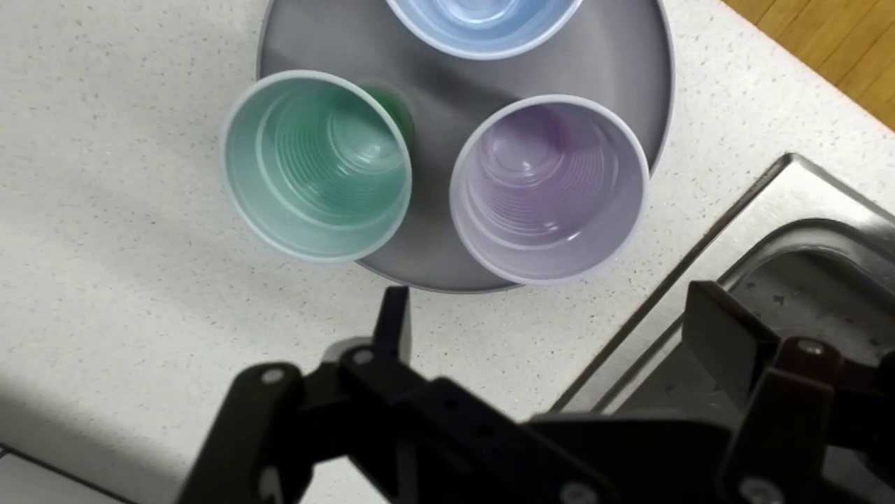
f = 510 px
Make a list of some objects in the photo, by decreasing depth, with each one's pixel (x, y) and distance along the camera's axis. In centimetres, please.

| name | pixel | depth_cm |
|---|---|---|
| stainless steel sink | [805, 253] | 37.0 |
| green plastic cup | [317, 164] | 32.7 |
| gray round plate | [617, 54] | 32.1 |

